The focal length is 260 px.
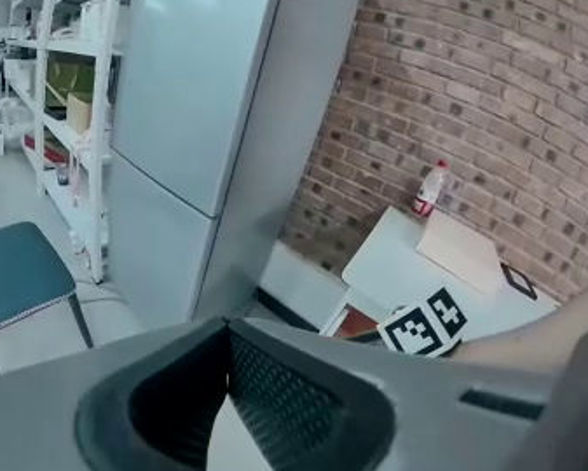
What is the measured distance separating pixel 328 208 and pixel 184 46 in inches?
32.78

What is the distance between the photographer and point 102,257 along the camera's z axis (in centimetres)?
99.2

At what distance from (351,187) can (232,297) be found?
2.200 feet

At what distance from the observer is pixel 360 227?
3.641ft

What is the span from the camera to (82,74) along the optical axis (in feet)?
3.611

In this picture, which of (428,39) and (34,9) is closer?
(428,39)

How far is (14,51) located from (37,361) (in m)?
3.247

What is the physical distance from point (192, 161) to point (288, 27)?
1.292 ft

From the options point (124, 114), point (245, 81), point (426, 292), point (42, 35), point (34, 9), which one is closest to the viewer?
point (245, 81)

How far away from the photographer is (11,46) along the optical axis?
1.206 meters

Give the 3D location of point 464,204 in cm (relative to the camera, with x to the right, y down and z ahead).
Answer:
(61.5, -9.0, 91.5)

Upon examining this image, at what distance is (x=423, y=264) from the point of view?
689 millimetres

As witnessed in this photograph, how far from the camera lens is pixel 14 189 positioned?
1.172m

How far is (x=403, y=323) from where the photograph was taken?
316 mm

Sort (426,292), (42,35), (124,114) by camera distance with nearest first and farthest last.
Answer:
(426,292) < (124,114) < (42,35)

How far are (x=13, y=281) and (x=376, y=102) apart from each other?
1306 millimetres

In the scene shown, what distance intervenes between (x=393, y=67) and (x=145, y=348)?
42.81 inches

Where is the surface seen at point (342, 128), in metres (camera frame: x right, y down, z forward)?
(0.205, -0.413, 1.004)

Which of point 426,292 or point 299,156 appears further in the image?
point 299,156

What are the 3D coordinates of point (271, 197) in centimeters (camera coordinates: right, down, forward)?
(-7.5, -12.7, 89.8)

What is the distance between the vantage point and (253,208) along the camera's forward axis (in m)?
0.819

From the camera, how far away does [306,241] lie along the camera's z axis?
1.238 metres

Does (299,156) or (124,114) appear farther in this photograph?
(299,156)
